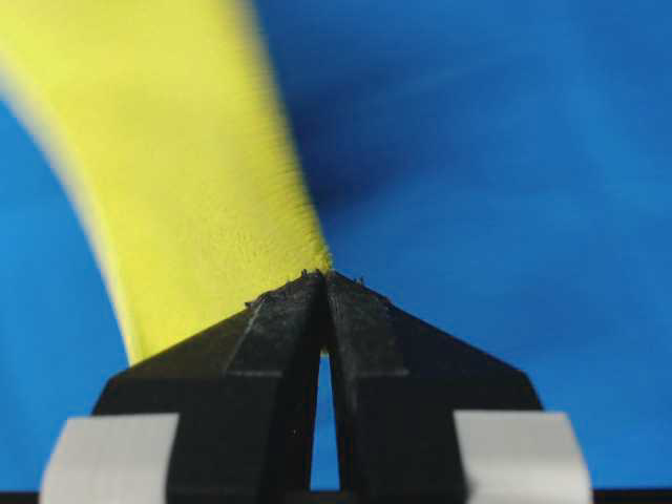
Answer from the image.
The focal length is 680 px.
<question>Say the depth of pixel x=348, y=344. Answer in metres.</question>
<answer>Around 0.102 m.</answer>
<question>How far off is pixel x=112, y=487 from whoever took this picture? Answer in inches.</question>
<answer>Around 2.9 in.</answer>
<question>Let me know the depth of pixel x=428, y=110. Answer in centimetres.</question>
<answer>Around 32.4 cm.</answer>
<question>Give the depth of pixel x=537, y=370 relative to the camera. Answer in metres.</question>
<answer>Around 0.309 m.</answer>
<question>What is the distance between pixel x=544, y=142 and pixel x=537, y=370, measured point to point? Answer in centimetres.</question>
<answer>Around 10.6 cm.</answer>
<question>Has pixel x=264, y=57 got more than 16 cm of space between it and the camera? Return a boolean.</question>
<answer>True</answer>
